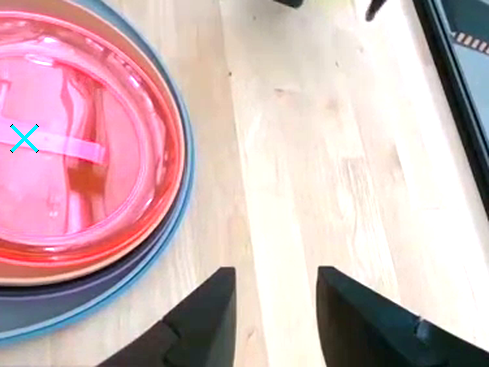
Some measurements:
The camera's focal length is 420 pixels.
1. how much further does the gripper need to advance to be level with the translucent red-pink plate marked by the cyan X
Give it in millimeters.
146 mm
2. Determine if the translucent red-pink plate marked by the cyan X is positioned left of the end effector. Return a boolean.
True
